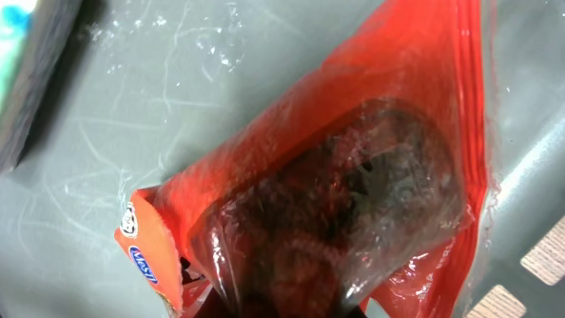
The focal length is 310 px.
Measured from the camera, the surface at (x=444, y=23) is 9.9 cm away.
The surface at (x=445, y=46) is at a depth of 10.0 cm.
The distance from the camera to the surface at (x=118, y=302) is 12.9 cm.
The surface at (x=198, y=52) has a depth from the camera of 10.0 cm.
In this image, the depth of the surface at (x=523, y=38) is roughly 10.3 cm.
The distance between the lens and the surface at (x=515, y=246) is 11.5 cm.
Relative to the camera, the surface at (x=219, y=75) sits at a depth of 10.3 cm.
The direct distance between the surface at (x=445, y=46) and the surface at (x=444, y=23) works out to 0.7 cm.
